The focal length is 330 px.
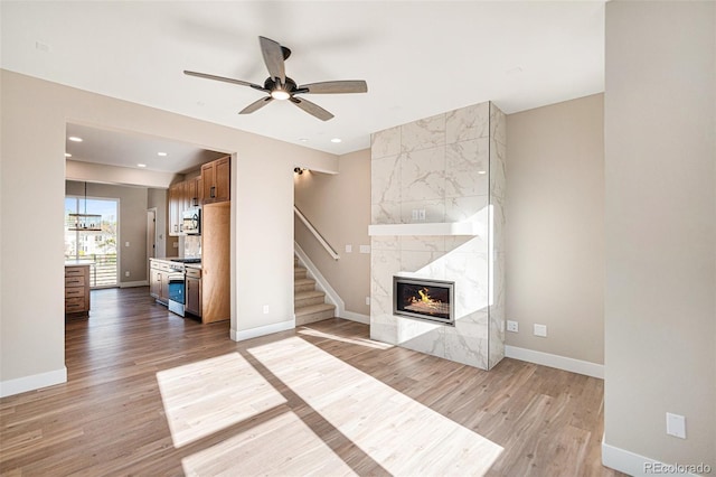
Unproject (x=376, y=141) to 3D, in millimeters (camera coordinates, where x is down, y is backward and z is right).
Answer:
(-1344, -4535, 256)

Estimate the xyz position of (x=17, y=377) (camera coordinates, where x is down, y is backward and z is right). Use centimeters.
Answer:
(123, -289, -302)

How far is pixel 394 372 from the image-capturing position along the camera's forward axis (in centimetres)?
343

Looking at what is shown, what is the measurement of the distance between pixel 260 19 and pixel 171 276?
545 centimetres

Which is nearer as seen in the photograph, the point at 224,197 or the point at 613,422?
the point at 613,422

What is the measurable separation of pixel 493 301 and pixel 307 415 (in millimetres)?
2259

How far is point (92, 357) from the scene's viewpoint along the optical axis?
12.5 ft

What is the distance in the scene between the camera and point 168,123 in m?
3.79

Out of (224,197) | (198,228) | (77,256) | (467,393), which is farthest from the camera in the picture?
(77,256)

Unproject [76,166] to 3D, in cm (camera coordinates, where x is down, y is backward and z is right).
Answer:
(-140, -635, -547)

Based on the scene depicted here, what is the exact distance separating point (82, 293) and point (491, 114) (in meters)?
7.22

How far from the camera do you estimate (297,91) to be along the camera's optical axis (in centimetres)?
264

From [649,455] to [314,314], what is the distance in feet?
14.3

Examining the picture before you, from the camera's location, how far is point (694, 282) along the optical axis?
1.76 meters

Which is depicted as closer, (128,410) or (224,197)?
(128,410)

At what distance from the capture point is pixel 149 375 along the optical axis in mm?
3342

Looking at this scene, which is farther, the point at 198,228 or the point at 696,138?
the point at 198,228

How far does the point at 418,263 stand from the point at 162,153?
4990 mm

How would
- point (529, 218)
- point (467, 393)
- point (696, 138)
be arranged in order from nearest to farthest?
point (696, 138) < point (467, 393) < point (529, 218)

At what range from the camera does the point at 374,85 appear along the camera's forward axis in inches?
124

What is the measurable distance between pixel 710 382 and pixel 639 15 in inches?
82.8

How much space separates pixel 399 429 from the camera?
2391 mm

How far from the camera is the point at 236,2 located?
2.02 metres
